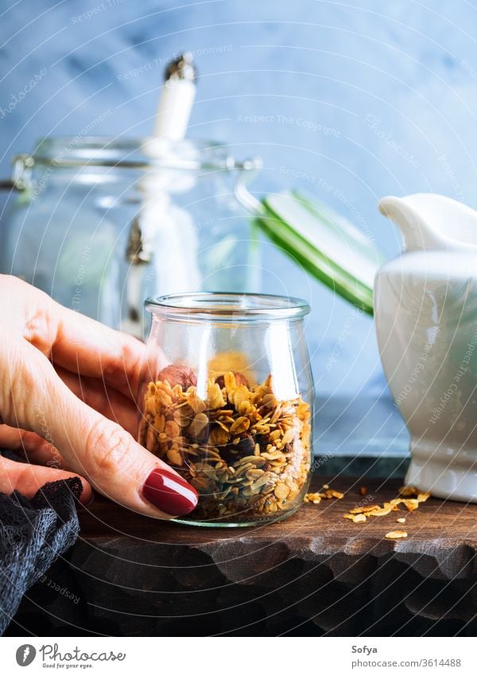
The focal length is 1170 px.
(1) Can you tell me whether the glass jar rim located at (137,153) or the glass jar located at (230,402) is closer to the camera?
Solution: The glass jar, I think.
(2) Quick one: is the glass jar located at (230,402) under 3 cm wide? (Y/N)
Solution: N
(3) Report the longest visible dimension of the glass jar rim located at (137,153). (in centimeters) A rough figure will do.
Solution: About 10 cm.
